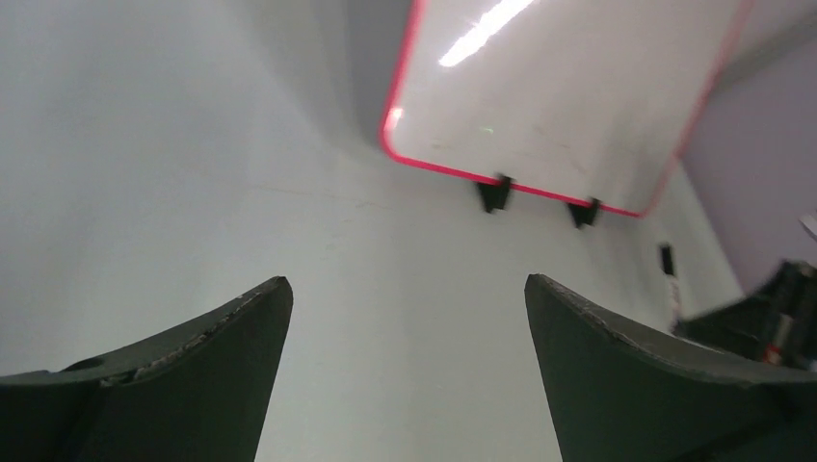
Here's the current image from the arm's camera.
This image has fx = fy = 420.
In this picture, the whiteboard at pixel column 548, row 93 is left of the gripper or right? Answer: right
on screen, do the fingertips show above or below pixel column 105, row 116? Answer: below
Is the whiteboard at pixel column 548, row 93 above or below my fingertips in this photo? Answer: above
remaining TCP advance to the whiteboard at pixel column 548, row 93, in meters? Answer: approx. 0.259 m
